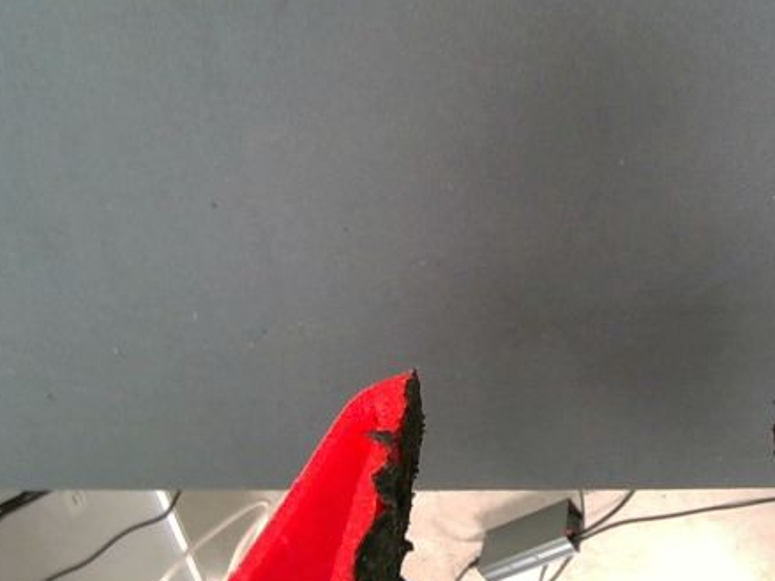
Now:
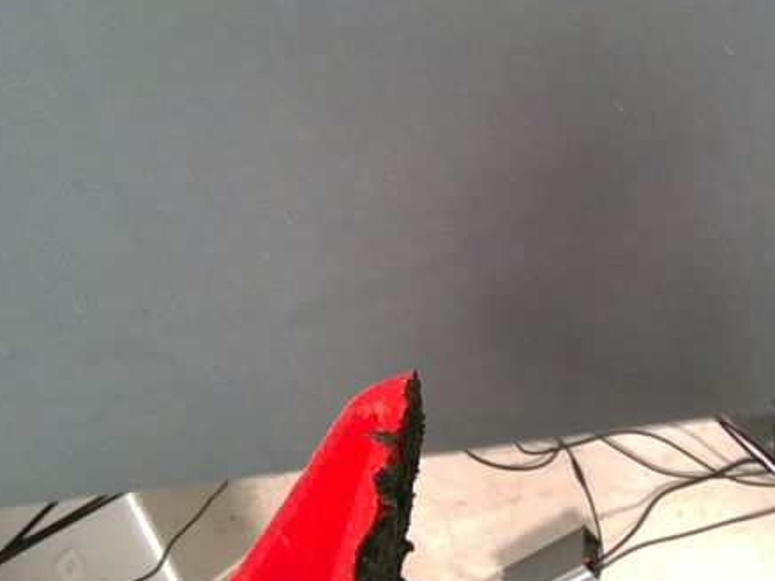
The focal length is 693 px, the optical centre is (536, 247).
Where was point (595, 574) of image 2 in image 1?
[575, 546]
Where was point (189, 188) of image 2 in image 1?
[325, 221]
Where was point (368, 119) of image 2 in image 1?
[514, 178]
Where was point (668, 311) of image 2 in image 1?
out of view
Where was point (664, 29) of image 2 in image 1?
out of view
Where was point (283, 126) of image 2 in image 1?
[428, 175]
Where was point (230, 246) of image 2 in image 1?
[357, 279]
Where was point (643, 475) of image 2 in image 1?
hidden
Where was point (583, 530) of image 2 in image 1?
[567, 503]
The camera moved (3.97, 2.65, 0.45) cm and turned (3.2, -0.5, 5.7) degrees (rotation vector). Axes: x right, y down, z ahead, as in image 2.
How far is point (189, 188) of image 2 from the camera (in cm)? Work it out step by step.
Same point in image 1: (325, 221)
Lens distortion: small
With the camera's turn undone = (325, 221) rotated by (-3.2, 0.5, -5.7) degrees = (332, 280)
Shift in x = 332 - 189 = 143 px
Pixels from centre = 332 - 536 = -204 px
Depth = (focal length * move right - pixels from centre * move ahead) / shift = (693 * 3.97 - (-204) * 0.45) / 143 = (2751.21 - (-91.8)) / 143 = 2843.01 / 143 = 19.9 cm
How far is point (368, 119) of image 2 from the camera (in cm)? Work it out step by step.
Same point in image 1: (514, 178)
Lens distortion: small
With the camera's turn undone = (514, 178) rotated by (-3.2, 0.5, -5.7) degrees = (515, 219)
Shift in x = 515 - 368 = 147 px
Pixels from centre = 515 - 536 = -21 px
Depth = (focal length * move right - pixels from centre * move ahead) / shift = (693 * 3.97 - (-21) * 0.45) / 147 = (2751.21 - (-9.45)) / 147 = 2760.66 / 147 = 18.8 cm
